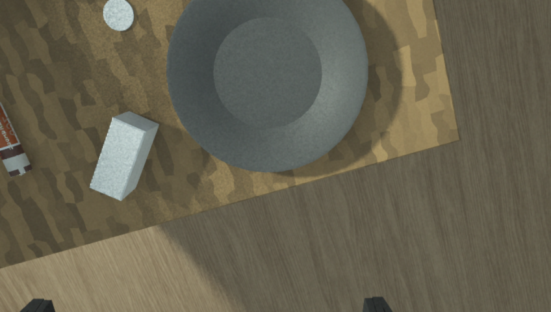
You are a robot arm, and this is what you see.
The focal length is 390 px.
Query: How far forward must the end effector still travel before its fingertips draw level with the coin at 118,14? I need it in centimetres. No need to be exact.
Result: Counting only the direction the gripper points, the coin at 118,14 is ahead of the jaw tips by 26cm.
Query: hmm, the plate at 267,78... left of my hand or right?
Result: From the hand's current position, the plate at 267,78 is to the right.
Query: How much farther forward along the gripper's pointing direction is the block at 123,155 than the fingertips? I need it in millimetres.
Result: Depth-wise, along the approach, the block at 123,155 lies in front of the fingers by 213mm.
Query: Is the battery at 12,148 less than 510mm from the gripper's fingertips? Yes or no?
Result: Yes.
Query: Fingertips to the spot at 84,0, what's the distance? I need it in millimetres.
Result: From the fingertips, the distance to the spot at 84,0 comes to 309mm.
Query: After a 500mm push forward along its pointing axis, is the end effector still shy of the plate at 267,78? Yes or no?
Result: No.
